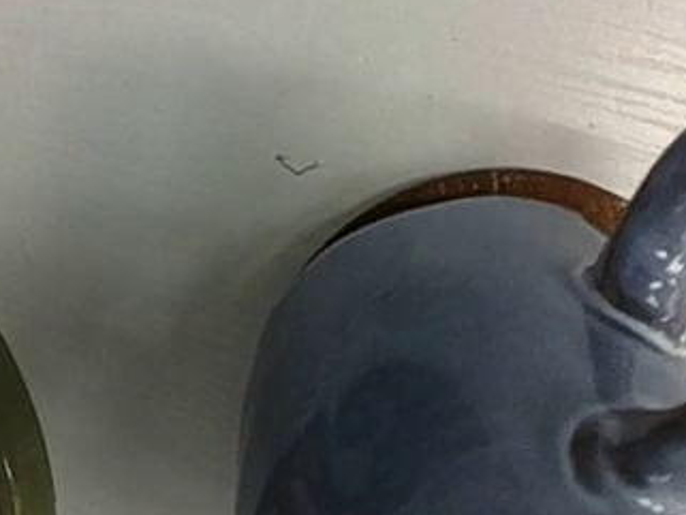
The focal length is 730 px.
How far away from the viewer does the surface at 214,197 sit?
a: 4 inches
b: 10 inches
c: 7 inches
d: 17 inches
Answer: c
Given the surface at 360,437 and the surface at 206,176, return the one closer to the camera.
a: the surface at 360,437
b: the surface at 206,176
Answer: a
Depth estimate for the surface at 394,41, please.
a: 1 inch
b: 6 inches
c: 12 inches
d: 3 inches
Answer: b
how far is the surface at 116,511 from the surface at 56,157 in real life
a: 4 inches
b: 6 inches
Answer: a
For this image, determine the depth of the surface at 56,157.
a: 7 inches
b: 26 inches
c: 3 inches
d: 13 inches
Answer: a
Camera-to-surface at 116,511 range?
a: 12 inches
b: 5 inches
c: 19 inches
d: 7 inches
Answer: d
